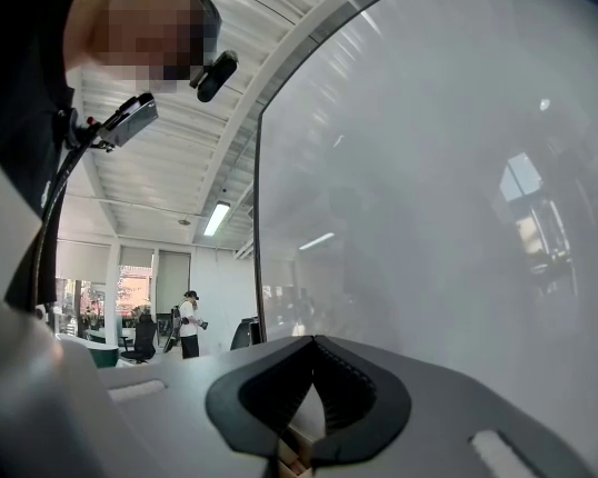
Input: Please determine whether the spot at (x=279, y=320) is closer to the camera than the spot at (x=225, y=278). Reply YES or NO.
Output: YES
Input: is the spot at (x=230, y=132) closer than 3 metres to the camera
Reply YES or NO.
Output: YES
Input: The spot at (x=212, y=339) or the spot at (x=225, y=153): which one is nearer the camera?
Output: The spot at (x=225, y=153)
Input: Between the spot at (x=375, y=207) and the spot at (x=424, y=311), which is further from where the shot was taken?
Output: The spot at (x=375, y=207)
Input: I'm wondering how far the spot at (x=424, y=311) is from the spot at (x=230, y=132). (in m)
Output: ~1.93 metres
